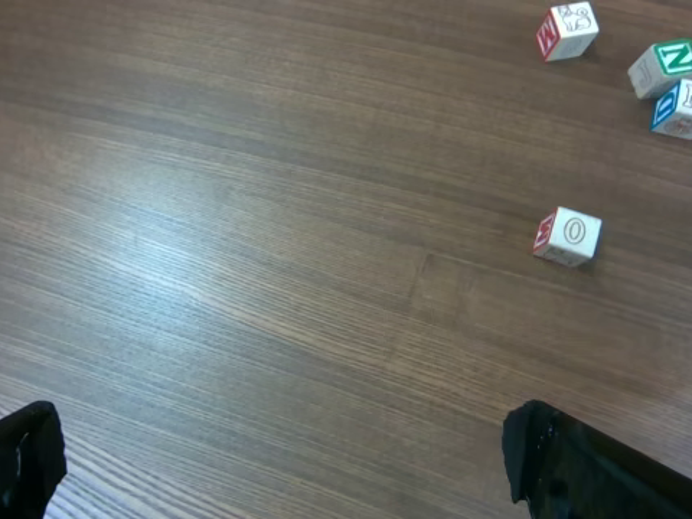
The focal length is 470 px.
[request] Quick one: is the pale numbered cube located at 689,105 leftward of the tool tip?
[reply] no
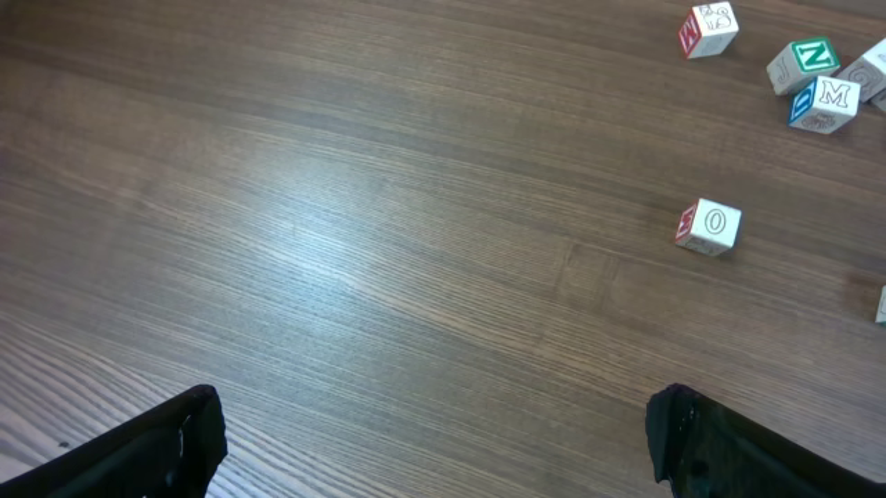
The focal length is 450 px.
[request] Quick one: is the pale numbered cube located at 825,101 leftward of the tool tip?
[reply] no
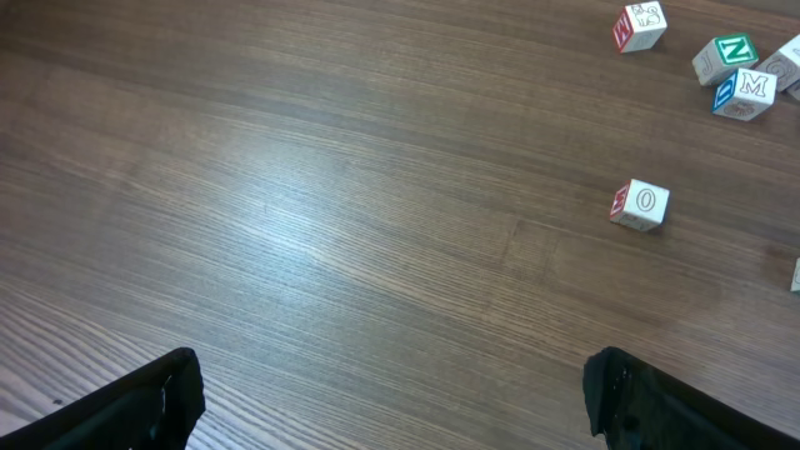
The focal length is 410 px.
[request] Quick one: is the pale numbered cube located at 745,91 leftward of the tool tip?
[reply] no
